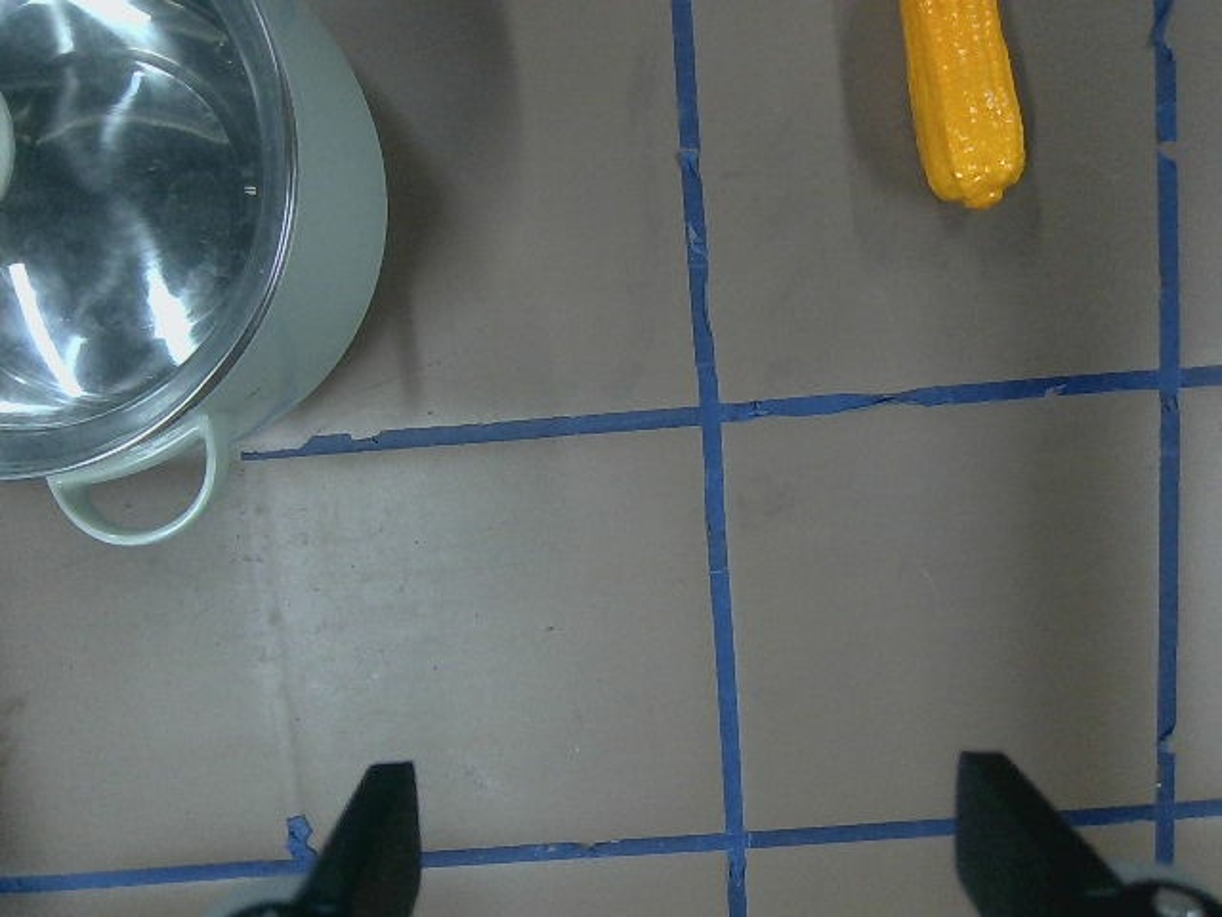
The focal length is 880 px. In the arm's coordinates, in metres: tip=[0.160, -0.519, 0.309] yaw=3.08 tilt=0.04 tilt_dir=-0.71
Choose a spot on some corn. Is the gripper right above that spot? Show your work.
Corn: at (961, 77)
Where the gripper would land: (659, 528)
Offset right in the picture ≈ 0.139 m
Offset up in the picture ≈ 0.213 m
Picture right, in the arm's axes = (cos(yaw), sin(yaw)) = (cos(3.08), sin(3.08)) = (-0.998, 0.062)
Picture up, in the arm's axes = (-sin(yaw), cos(yaw)) = (-0.062, -0.998)
Move = offset right × picture right + offset up × picture up = 0.139 × (-0.998, 0.062) + 0.213 × (-0.062, -0.998) = (-0.152, -0.204) m
Goal = tip + move = (0.160, -0.519) + (-0.152, -0.204) = (0.008, -0.723) m
Distance to move = √((-0.152)² + (-0.204)²) = 0.254 m
Lined up (within 0.02 m)? 0.254 ≥ 0.02, so no
